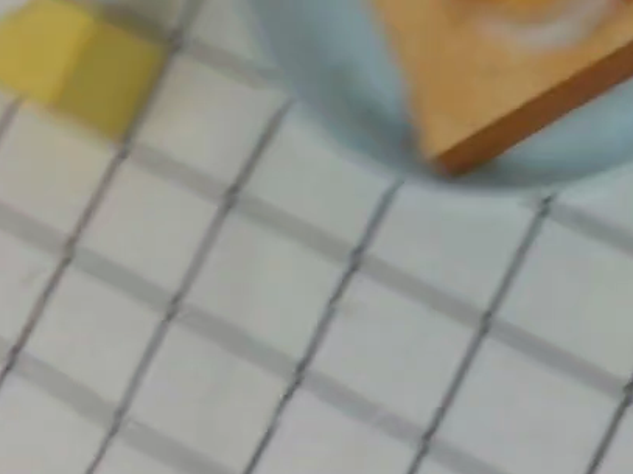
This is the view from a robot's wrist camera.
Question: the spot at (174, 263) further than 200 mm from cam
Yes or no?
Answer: yes

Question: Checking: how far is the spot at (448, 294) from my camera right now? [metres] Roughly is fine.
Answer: 0.42

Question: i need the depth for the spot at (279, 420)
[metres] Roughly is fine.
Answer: 0.43

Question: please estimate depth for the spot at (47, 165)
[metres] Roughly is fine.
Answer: 0.50

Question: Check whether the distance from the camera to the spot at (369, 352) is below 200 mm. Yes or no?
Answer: no

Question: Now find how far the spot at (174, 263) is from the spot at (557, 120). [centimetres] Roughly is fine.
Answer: 13

